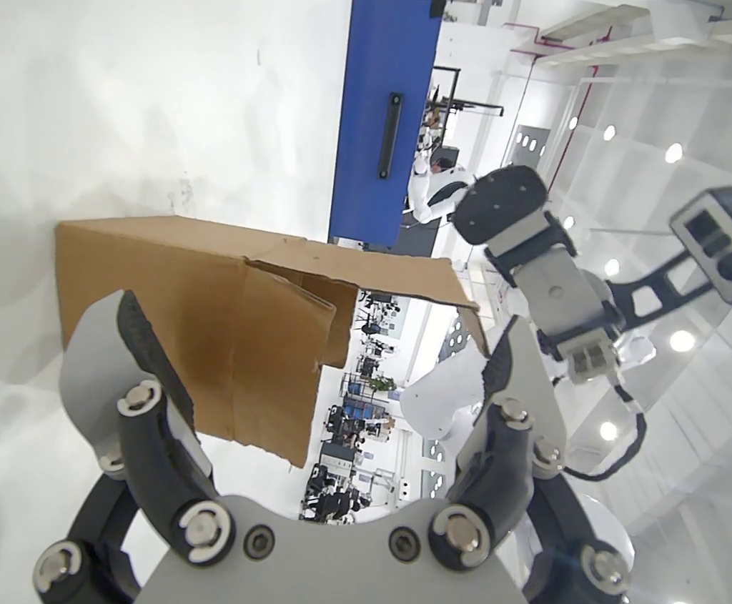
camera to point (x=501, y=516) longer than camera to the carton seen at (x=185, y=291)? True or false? false
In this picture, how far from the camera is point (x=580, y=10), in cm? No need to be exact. about 596 cm
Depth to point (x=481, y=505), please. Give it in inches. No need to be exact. about 3 in
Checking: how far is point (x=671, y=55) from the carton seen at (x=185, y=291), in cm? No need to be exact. about 798 cm
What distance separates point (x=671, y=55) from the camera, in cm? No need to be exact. about 524 cm
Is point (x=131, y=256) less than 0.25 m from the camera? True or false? true
